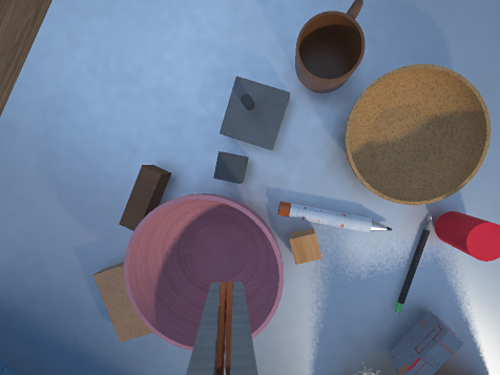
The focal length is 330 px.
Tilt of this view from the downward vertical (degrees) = 8
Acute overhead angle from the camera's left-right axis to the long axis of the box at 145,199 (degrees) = 66
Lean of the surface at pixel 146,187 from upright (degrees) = 90
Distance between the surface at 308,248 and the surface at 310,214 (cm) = 4.1
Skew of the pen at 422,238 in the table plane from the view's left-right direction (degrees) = 75
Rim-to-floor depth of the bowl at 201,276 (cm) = 9.3
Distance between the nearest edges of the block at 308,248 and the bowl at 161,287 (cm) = 2.0
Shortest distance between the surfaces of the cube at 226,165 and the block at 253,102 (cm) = 1.7
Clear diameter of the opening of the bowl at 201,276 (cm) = 16.4
